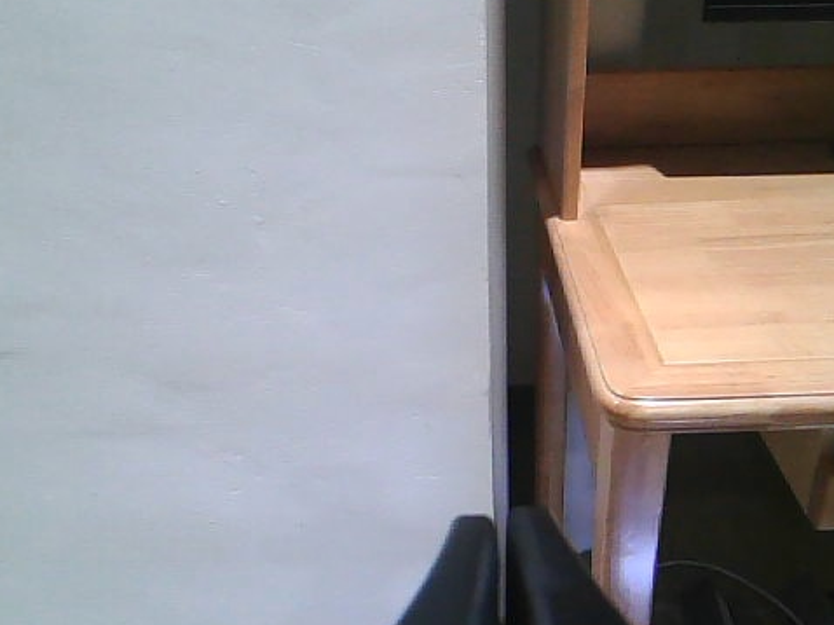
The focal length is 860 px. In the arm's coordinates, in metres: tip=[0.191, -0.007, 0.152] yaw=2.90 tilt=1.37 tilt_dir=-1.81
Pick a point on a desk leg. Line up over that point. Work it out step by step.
Desk leg: at (630, 461)
Spot straight below the gripper: below the picture
Gap right in the picture ~ 0.092 m
Gap up in the picture ~ 0.343 m
Picture right, in the arm's axes = (cos(yaw), sin(yaw)) = (cos(2.90), sin(2.90)) = (-0.971, 0.239)
Picture up, in the arm's axes = (-sin(yaw), cos(yaw)) = (-0.239, -0.971)
Move = gap right * picture right + gap up * picture up = 0.092 * (-0.971, 0.239) + 0.343 * (-0.239, -0.971) = (-0.171, -0.311) m
Target = tip + move = (0.191, -0.007) + (-0.171, -0.311) = (0.020, -0.318) m
Length of the move = sqrt((-0.171)**2 + (-0.311)**2) = 0.355 m
Lined up before moving (within 0.02 m)? 0.355 >= 0.02, so no
